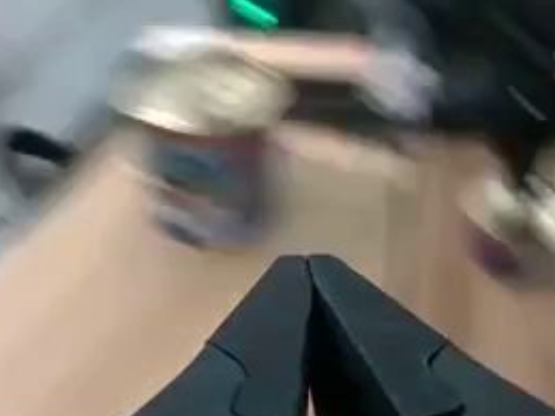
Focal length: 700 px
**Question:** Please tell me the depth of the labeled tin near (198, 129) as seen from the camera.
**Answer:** ~0.497 meters

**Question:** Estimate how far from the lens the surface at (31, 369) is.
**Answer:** ~0.389 meters

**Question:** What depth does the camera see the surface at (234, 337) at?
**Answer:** ~0.077 meters

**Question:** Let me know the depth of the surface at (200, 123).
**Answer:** ~0.505 meters

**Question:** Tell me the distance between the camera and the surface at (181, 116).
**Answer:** ~0.509 meters

